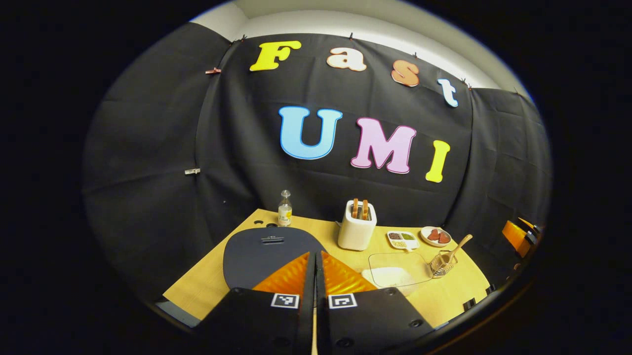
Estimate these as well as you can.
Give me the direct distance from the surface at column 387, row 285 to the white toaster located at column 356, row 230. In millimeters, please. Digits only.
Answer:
262
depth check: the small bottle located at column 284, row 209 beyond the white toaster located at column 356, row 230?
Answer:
Yes
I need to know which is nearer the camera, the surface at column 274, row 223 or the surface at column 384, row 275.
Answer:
surface at column 384, row 275
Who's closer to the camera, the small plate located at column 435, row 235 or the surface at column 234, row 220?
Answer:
small plate located at column 435, row 235
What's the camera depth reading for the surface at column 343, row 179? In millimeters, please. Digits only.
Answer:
809
